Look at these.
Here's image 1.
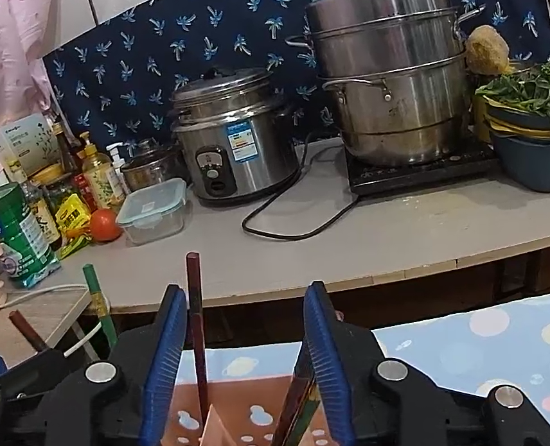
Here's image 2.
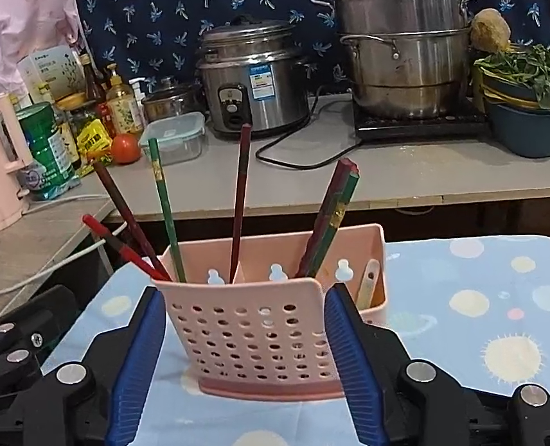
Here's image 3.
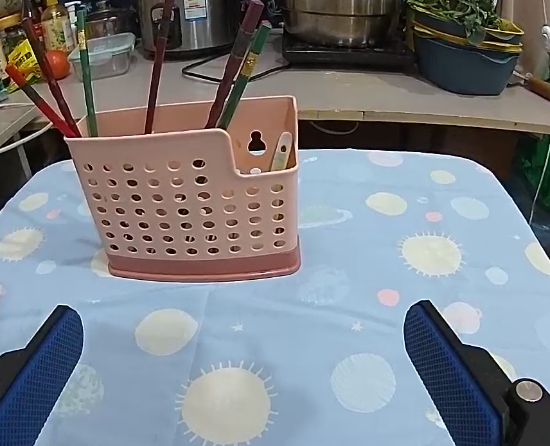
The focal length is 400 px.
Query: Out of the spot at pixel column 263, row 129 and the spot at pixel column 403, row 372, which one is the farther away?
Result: The spot at pixel column 263, row 129
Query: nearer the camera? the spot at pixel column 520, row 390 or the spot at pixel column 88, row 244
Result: The spot at pixel column 520, row 390
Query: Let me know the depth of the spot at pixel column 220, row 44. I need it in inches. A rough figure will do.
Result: Approx. 34 in
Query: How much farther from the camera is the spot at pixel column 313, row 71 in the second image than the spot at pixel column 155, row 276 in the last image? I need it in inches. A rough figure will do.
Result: 29 in
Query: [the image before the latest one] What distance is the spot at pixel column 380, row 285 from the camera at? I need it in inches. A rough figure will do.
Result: Approx. 13 in
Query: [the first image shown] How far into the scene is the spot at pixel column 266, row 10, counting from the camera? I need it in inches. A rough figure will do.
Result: Approx. 35 in
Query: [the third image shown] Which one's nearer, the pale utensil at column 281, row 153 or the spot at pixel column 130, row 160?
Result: The spot at pixel column 130, row 160
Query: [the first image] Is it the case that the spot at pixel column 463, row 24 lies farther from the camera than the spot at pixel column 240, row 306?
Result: Yes
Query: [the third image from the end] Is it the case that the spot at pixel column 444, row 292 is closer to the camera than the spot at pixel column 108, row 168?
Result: Yes
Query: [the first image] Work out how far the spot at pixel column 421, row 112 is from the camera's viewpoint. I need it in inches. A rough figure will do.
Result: Approx. 24 in
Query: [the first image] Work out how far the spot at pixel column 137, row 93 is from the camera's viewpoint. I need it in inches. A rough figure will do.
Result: Approx. 41 in
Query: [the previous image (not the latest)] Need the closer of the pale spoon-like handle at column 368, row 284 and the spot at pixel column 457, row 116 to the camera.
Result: The pale spoon-like handle at column 368, row 284
